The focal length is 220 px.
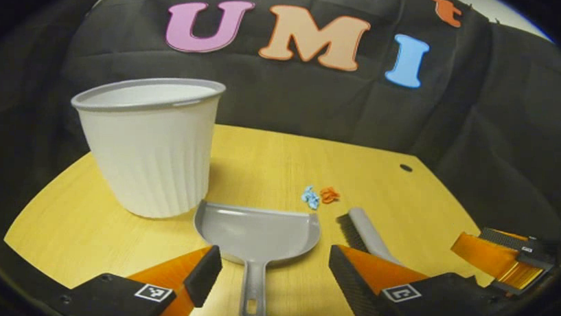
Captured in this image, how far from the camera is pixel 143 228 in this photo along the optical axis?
0.262 meters

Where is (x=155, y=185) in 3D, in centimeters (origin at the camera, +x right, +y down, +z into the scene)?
(-16.3, 4.0, 24.8)

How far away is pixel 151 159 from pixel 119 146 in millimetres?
43

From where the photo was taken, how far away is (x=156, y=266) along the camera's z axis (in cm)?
9.4

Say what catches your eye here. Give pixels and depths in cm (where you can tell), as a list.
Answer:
- garbage bin (149, 146): 20.9 cm
- dustpan (256, 237)

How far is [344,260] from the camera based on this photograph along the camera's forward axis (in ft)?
0.386

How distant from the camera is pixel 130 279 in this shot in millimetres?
68

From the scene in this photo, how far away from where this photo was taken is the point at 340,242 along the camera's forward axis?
316 millimetres

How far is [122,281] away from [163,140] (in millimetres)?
183

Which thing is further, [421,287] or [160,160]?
[160,160]

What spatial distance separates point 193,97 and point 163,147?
0.074m

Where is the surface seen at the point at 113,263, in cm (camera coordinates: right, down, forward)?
(-21.9, 15.4, 18.8)

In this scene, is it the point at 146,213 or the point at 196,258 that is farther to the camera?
the point at 146,213

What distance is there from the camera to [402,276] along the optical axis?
0.276 feet

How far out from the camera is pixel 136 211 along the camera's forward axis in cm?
27.1

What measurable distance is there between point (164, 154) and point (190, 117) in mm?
59

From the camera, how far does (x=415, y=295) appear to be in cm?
5.8
